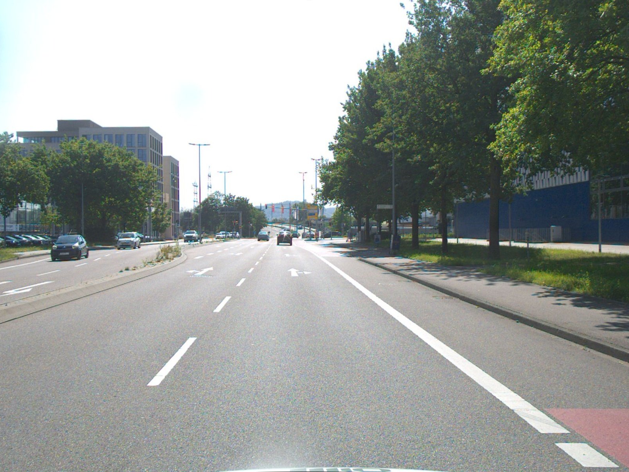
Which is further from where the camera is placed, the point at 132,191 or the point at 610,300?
the point at 132,191

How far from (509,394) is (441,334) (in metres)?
3.62

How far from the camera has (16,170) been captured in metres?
47.1

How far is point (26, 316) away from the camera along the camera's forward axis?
1132cm

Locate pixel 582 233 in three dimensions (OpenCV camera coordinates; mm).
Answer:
(22303, -168, 53132)

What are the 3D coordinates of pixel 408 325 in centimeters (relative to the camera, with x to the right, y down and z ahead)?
(161, 145, 1090)

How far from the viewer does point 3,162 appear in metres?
50.4

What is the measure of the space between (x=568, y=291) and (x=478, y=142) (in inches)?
811

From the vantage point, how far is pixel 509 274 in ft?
64.8

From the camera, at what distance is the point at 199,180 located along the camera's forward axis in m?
68.2

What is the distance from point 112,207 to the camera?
7612 cm

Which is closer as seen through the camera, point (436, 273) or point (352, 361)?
point (352, 361)

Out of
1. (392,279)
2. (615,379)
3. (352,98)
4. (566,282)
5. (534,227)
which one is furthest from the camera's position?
(534,227)

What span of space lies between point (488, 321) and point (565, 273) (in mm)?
9552

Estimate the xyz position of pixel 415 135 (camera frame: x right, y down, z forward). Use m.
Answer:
(5.43, -5.18, 34.23)

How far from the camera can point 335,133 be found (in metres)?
60.5

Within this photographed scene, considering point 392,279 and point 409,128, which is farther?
point 409,128

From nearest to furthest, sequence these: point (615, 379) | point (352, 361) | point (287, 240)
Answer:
point (615, 379)
point (352, 361)
point (287, 240)

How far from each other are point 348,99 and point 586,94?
1418 inches

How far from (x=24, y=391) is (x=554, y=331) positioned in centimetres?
786

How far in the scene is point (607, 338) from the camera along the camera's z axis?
350 inches

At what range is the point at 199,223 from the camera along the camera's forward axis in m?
68.0

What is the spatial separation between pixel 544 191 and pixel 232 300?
52413mm
